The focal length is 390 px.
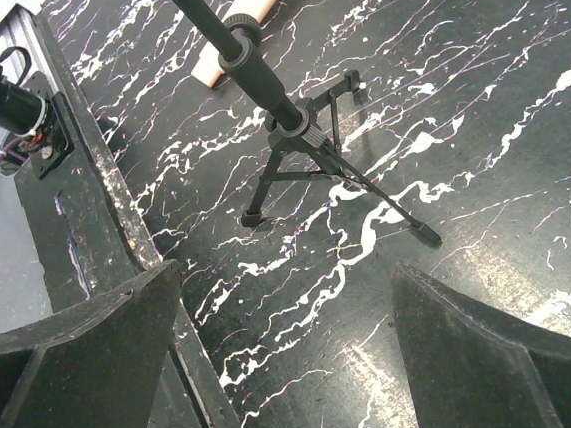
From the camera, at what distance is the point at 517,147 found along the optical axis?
0.277 meters

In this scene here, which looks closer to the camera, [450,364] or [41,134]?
[450,364]

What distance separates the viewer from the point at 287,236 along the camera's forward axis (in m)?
0.339

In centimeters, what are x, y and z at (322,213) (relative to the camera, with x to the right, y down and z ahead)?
(3.1, 0.0, 33.0)

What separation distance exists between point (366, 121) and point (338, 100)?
0.037 metres

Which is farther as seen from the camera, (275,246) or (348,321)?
(275,246)

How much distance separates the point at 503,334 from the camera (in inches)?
3.09

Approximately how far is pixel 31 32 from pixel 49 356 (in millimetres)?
805

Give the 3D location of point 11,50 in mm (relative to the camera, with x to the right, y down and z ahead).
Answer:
(-436, -260, 623)

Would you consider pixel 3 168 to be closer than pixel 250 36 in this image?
No

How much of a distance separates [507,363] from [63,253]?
0.503 metres

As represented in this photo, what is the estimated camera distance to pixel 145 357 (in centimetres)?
11.5

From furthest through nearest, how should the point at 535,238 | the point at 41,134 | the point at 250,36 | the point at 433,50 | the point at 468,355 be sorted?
the point at 41,134, the point at 433,50, the point at 535,238, the point at 250,36, the point at 468,355

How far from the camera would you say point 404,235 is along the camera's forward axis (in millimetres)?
295

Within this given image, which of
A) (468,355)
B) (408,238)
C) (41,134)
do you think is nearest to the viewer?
(468,355)

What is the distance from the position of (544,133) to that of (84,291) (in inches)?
18.00

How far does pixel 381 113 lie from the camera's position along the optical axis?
0.333 metres

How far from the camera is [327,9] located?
0.392 metres

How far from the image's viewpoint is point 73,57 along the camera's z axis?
0.588 m

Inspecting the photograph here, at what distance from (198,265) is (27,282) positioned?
0.872ft

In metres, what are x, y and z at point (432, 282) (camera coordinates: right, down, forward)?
(0.045, 0.021, 0.118)

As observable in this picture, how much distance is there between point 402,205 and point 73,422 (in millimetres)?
265

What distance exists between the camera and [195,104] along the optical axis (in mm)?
438
